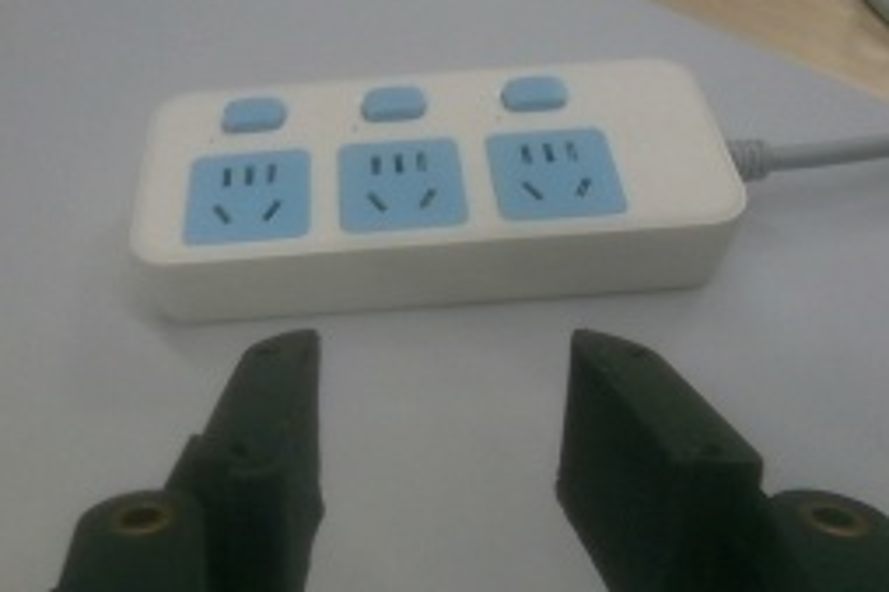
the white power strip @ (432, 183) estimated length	16 centimetres.
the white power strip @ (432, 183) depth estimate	21 centimetres.
